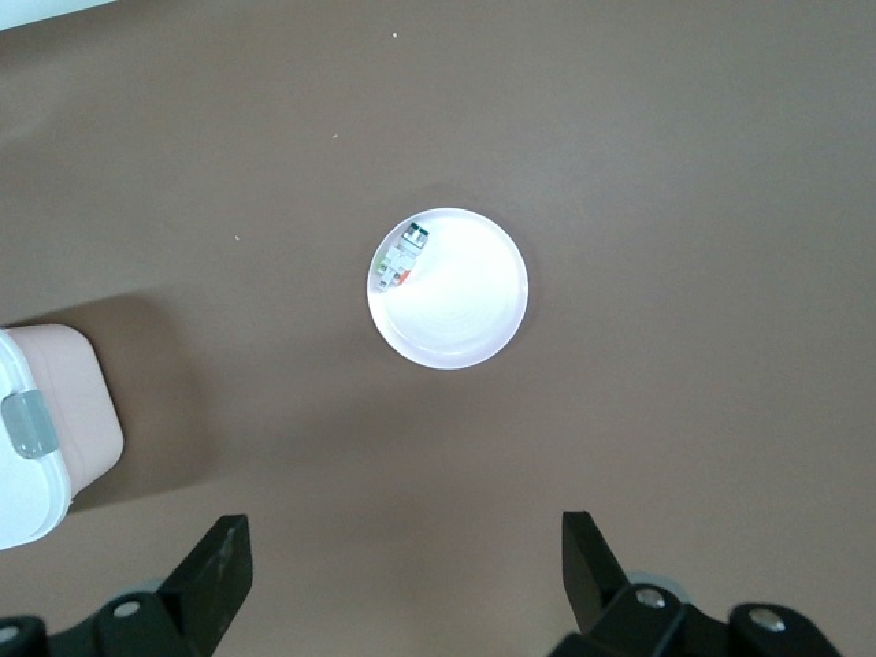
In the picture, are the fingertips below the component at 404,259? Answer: Yes.
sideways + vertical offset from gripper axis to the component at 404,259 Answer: Left: 0.025 m, then up: 0.089 m.
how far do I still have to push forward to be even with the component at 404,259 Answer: About 0.437 m.
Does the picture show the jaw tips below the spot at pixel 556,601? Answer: No.
